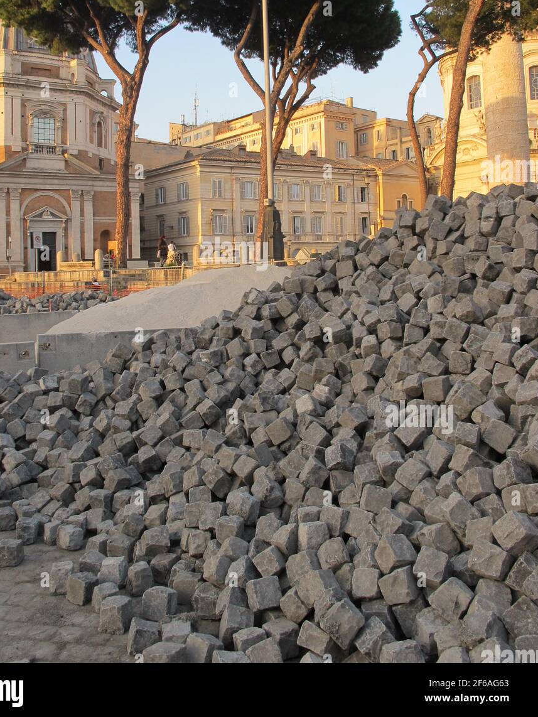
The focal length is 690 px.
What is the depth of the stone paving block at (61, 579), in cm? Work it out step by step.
Endpoints: (64, 560), (53, 595)
True span ≈ 21.9 cm
Span in pixels = sqrt((64 - 53)^2 + (595 - 560)^2) = 37 px
Distance from the camera = focal length * true span / span in pixels = 690 * 21.9 / 37 = 408.4 cm
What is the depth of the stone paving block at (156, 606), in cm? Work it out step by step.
Endpoints: (140, 604), (177, 604)
True span ≈ 19.6 cm
Span in pixels = 177 - 140 = 37 px
Distance from the camera = focal length * true span / span in pixels = 690 * 19.6 / 37 = 365.5 cm
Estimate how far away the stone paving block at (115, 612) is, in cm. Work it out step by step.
Endpoints: (116, 594), (116, 635)
True span ≈ 21.8 cm
Span in pixels = 635 - 594 = 41 px
Distance from the camera = focal length * true span / span in pixels = 690 * 21.8 / 41 = 366.9 cm
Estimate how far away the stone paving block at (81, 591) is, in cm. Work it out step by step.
Endpoints: (82, 571), (82, 606)
True span ≈ 20.2 cm
Span in pixels = 606 - 571 = 35 px
Distance from the camera = focal length * true span / span in pixels = 690 * 20.2 / 35 = 398.2 cm
